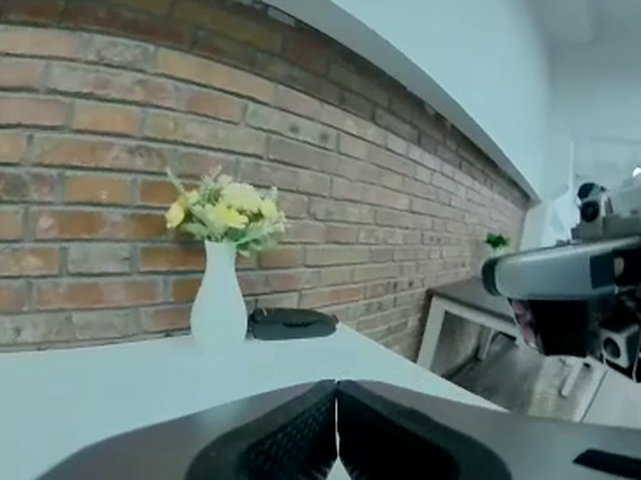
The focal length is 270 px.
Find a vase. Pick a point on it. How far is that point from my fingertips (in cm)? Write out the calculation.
Where the fingertips would meet: at (349, 375), depth ≈ 11.0 cm
Vase: at (218, 322), depth ≈ 43.7 cm
Forward = object depth - fingertip depth = 43.7 - 11.0 = 32.7 cm
Right of the fingertips ≈ -20.6 cm
Down from the fingertips ≈ 6.7 cm
Total distance = √(forward² + right² + down²) = √(32.7² + (-20.6)² + 6.7²) = 39.2 cm
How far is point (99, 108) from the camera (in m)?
0.316
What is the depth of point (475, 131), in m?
0.921
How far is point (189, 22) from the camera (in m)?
0.361
